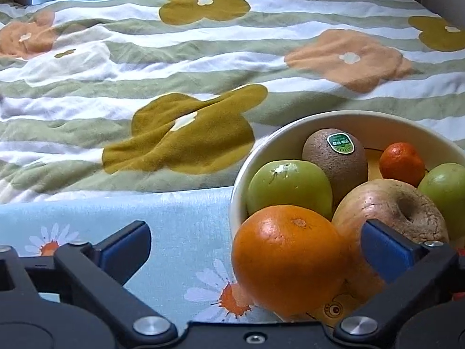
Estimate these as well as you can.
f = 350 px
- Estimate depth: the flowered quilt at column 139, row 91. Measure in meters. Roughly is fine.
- 0.70 m.
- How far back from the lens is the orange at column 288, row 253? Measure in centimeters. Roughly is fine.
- 15 cm.
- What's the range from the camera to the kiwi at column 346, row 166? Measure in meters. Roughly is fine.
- 0.24 m.
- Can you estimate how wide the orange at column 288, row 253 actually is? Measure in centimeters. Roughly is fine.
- 5 cm.
